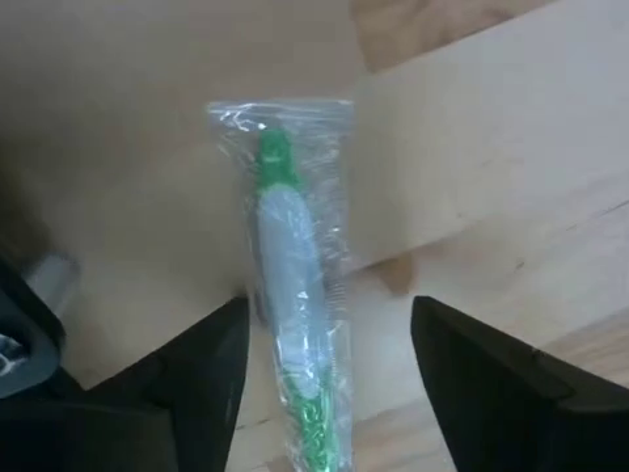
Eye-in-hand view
Robot, is the toothbrush located at [291, 270] under 0.4 in from your finger tips? (Y/N) -> N
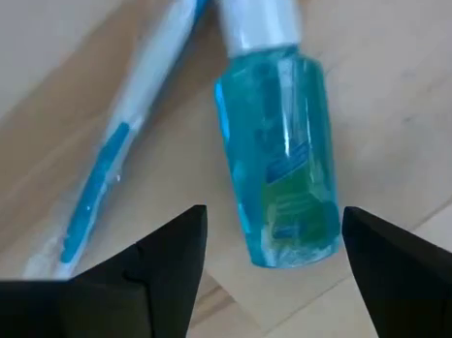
Robot, is the white cap located at [259, 12] under 1.4 in from your finger tips? (Y/N) -> N
